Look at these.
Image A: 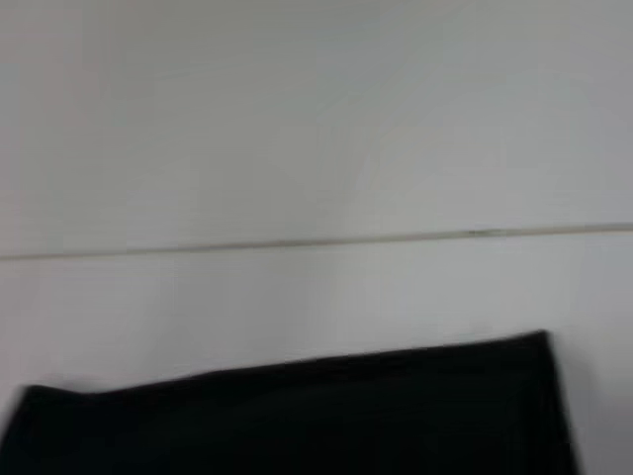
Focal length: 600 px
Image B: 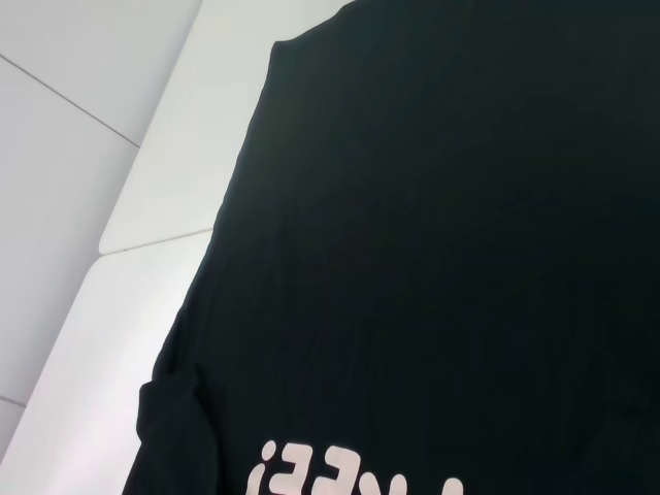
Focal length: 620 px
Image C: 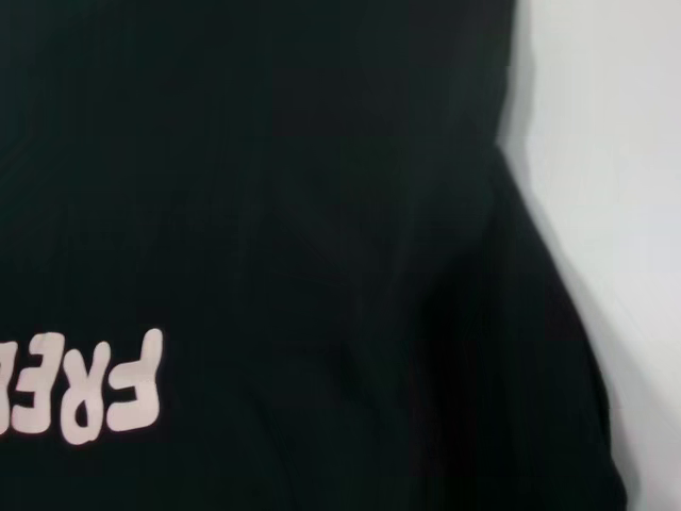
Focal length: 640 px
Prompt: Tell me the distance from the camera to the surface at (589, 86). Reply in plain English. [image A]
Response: 35.0 centimetres from the camera.

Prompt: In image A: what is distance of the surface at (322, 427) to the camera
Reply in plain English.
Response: Looks like 27.1 centimetres.

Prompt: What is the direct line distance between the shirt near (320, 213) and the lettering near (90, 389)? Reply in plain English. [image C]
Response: 15.2 centimetres or so.

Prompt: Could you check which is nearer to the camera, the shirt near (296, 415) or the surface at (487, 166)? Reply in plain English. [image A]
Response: The closer one is the shirt near (296, 415).

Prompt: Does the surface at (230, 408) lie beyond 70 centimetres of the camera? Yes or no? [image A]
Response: no

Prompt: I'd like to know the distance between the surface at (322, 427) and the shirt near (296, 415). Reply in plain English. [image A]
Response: Approximately 1.5 centimetres.

